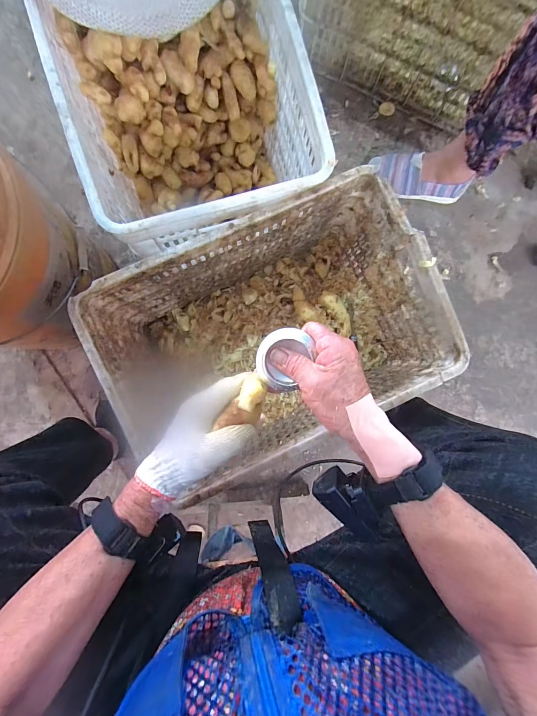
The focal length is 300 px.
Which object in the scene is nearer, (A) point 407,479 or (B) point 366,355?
(A) point 407,479

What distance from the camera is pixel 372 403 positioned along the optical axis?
274mm

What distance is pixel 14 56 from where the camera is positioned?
714mm

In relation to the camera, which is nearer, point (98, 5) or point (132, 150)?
point (98, 5)

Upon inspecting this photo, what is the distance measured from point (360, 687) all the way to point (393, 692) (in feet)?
0.076

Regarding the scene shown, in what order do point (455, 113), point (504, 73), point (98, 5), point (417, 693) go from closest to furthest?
point (417, 693), point (98, 5), point (504, 73), point (455, 113)

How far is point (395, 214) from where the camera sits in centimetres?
46.7

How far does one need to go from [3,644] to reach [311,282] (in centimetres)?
67.1

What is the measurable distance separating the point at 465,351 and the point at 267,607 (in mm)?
431

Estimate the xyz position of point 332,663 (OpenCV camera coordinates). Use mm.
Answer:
(45, 217, 217)

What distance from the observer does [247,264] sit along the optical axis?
0.610 metres

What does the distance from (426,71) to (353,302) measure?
54.1 centimetres

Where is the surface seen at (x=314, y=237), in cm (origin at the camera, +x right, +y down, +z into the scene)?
(9.8, -25.7, 65.1)

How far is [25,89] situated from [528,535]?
47.70 inches

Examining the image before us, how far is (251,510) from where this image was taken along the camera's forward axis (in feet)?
2.365

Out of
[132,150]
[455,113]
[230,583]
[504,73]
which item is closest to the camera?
[230,583]

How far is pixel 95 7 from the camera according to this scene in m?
0.423

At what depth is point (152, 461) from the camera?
1.033 ft

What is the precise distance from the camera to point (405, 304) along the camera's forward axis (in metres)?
0.552

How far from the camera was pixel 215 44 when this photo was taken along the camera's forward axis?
1.806ft

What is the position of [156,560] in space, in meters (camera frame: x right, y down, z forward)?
(-0.141, 0.255, 0.386)

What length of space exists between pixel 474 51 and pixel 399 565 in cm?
91.2

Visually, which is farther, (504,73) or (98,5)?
(504,73)
